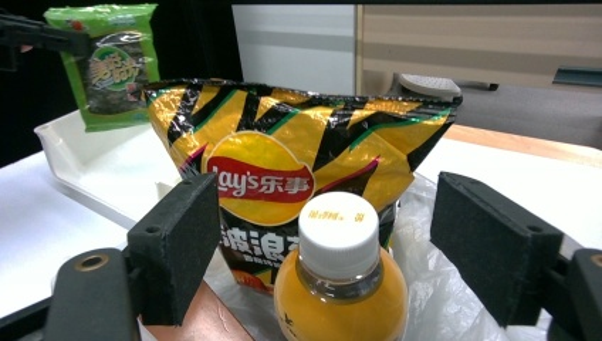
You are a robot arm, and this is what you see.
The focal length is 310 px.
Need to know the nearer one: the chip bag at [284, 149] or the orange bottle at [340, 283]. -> The orange bottle.
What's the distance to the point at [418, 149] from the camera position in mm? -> 137mm.
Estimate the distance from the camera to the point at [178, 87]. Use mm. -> 171mm.
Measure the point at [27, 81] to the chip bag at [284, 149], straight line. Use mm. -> 1413mm.
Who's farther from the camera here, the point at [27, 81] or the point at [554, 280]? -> The point at [27, 81].
